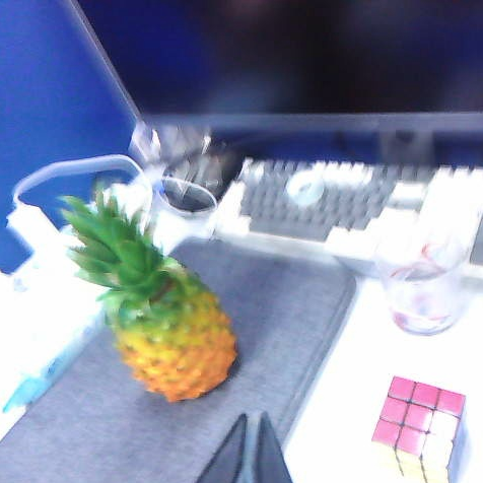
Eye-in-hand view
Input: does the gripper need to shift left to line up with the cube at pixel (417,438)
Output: No
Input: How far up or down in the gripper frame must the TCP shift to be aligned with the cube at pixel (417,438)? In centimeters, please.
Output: Go 21.7 centimeters down.
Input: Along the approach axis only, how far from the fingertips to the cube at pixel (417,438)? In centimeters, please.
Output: About 15.2 centimeters along the axis.
